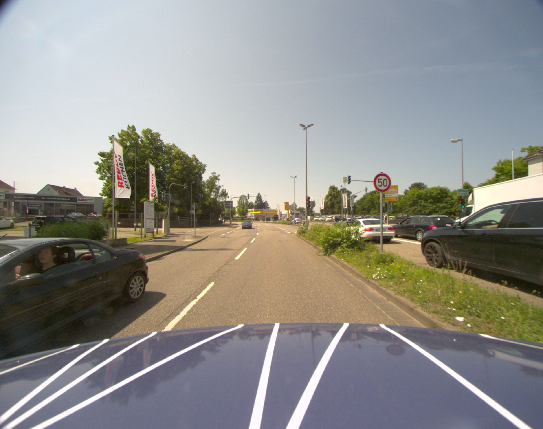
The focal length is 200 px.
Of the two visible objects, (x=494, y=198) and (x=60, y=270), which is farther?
(x=494, y=198)

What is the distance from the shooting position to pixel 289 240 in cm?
1472

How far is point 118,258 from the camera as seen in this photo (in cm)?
387

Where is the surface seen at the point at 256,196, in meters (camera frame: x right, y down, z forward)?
(-3.06, -3.86, 43.61)

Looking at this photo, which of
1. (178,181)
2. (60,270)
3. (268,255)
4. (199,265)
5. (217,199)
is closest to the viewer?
(60,270)

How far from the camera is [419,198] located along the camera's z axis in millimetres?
54140

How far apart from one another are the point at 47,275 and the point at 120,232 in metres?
23.1

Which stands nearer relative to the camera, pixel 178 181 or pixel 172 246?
pixel 172 246

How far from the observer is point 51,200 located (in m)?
57.1

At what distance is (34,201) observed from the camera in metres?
55.4

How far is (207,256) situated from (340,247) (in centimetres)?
606

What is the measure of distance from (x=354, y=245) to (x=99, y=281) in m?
7.04

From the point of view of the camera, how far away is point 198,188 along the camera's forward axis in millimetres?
50200

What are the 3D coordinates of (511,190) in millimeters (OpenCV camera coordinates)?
(12776, -1295, 10510)

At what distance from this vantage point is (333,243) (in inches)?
318

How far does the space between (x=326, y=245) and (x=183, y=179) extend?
5130 centimetres

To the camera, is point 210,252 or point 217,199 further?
point 217,199

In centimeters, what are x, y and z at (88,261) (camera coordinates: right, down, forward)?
(-287, 74, 329)

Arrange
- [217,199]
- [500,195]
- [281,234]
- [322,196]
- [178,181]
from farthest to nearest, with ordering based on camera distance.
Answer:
[322,196] > [217,199] > [178,181] > [281,234] > [500,195]

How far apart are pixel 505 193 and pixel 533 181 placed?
149 centimetres

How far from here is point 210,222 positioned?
52409 millimetres

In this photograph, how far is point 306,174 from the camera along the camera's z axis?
1954 centimetres

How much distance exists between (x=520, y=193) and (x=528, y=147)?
106ft
